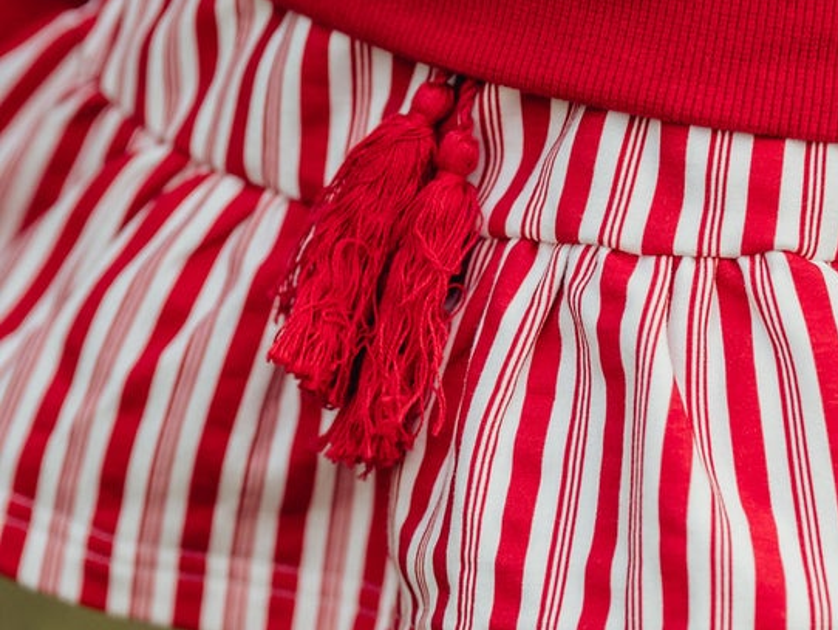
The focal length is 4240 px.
[request] Estimate the camera's range to the skirt waistband at [571, 150]. I need it in millimetres. Digits only.
[reply] 986
[request] The red tassel at [413, 318] is how far from the skirt waistband at [571, 150] (millimetres)? Digits only.
[reply] 55
[request] What is the distance between the camera and the red tassel at [413, 318] (millimetres)? Digits only.
[reply] 970
